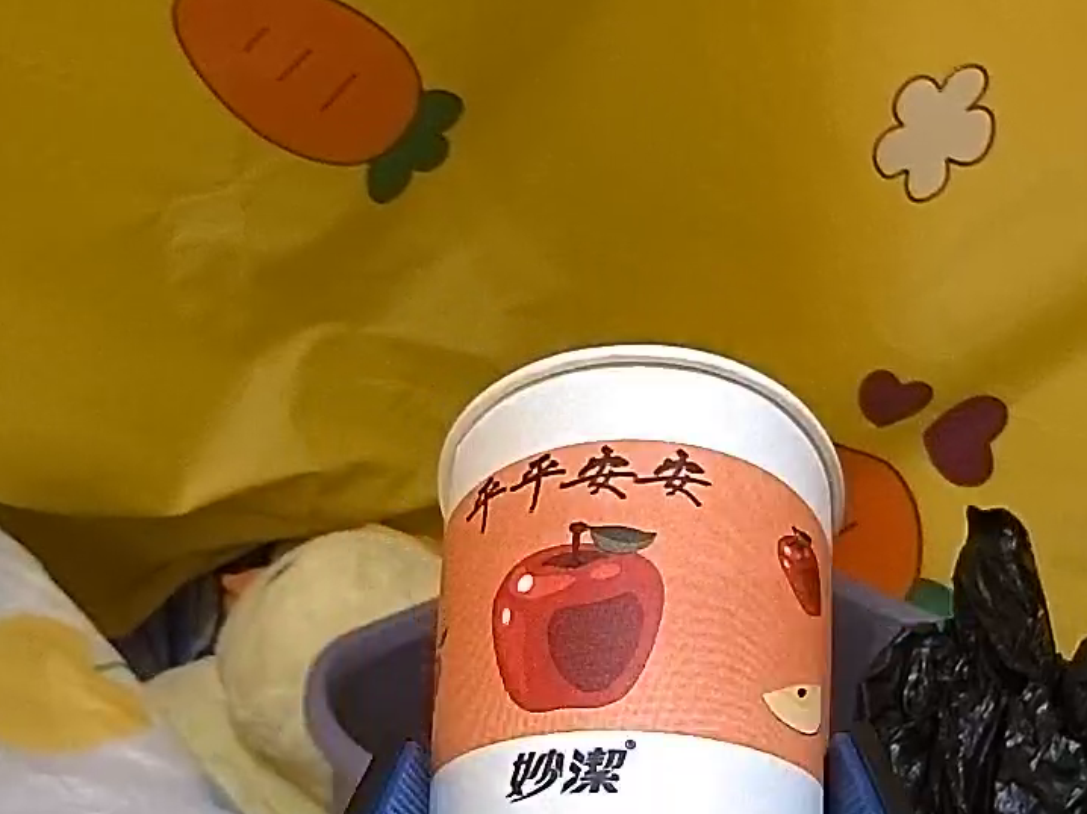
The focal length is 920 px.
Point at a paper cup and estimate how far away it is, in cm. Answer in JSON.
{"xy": [642, 507], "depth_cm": 11.6}
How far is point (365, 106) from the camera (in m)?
0.411
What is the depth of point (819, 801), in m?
0.108
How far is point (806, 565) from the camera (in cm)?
12.4
